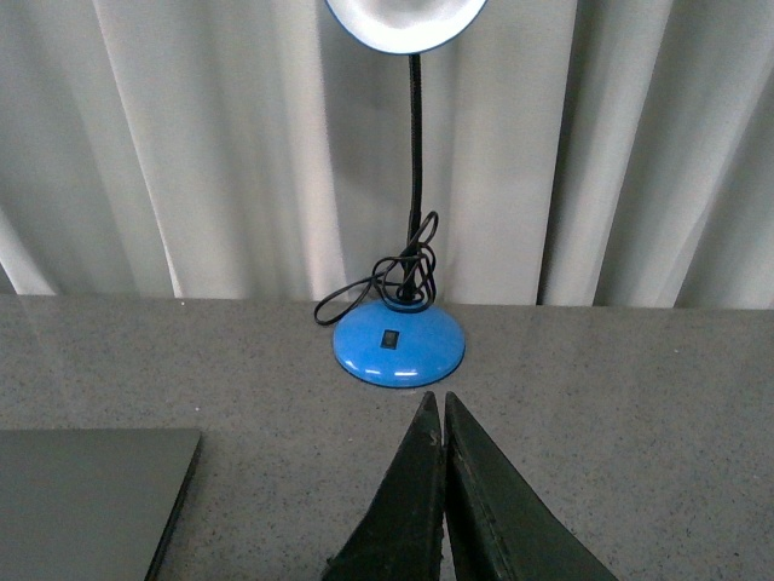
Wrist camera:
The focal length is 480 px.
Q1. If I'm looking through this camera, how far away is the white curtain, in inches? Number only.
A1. 19.3

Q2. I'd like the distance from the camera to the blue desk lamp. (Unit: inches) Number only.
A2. 18.8

